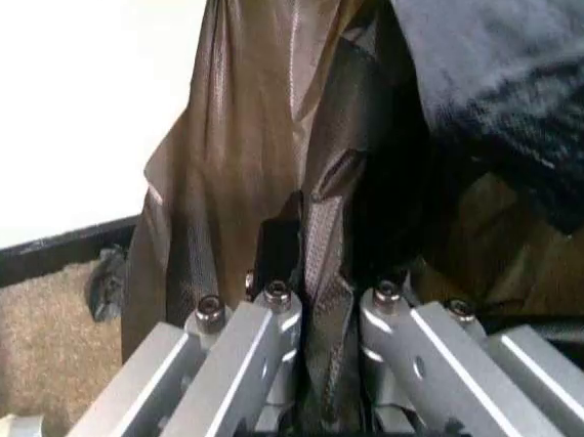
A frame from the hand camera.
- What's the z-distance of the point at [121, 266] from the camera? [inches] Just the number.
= 17.5
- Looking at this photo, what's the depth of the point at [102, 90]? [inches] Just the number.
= 12.5
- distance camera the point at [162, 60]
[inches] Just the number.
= 12.6
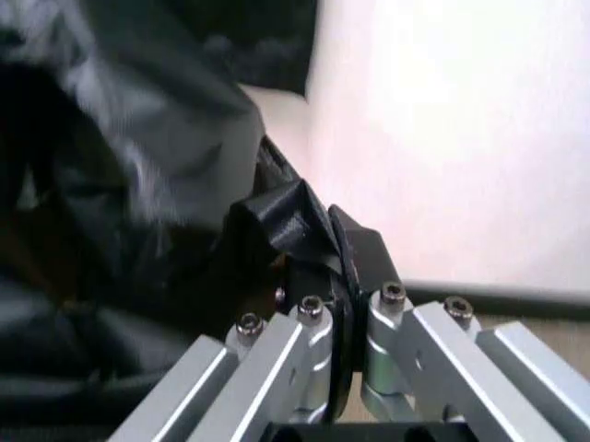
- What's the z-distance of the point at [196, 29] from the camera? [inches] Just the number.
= 13.0
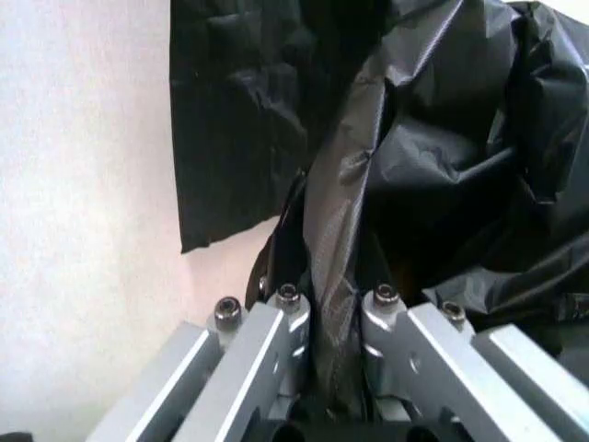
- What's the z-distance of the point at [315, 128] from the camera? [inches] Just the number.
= 12.4
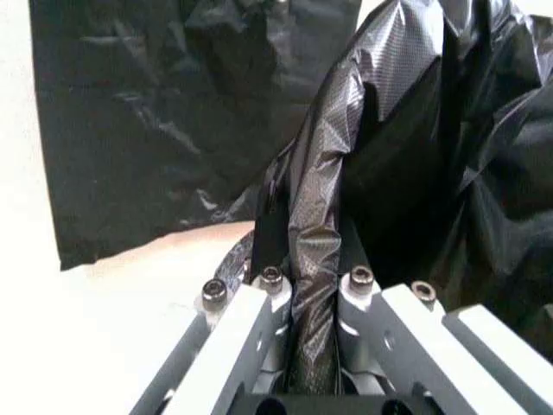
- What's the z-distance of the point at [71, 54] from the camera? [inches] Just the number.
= 8.1
